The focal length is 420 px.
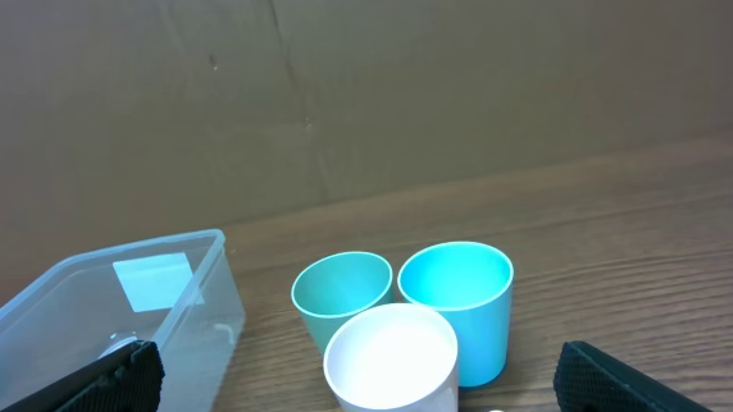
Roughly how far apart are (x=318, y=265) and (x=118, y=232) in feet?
1.651

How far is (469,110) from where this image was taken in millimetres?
566

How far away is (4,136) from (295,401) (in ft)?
2.036

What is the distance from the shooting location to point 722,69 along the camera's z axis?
53.5cm

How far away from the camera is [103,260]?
0.403 metres

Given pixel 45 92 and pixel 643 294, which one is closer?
pixel 643 294

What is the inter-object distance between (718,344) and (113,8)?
2.302 ft

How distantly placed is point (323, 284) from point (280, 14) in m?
0.366

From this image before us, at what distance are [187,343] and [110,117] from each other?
1.418ft

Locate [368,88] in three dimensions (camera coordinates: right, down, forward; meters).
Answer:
(0.002, -0.156, 0.558)

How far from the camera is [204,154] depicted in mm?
605

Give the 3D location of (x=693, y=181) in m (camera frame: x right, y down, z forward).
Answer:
(0.368, -0.028, 0.477)

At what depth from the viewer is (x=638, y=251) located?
389 mm

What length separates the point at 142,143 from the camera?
600 millimetres

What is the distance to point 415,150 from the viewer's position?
0.593 metres

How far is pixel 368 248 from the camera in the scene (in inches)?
19.45

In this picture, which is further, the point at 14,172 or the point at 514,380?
the point at 14,172

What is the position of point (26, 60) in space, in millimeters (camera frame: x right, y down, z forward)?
(-466, -199, 552)

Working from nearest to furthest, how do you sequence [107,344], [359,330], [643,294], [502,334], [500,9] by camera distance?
1. [359,330]
2. [502,334]
3. [643,294]
4. [107,344]
5. [500,9]

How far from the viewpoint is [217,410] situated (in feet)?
1.046

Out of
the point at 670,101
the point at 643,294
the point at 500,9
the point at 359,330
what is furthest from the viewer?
the point at 670,101

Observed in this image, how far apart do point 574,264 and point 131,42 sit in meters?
0.591

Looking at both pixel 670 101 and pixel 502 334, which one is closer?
pixel 502 334
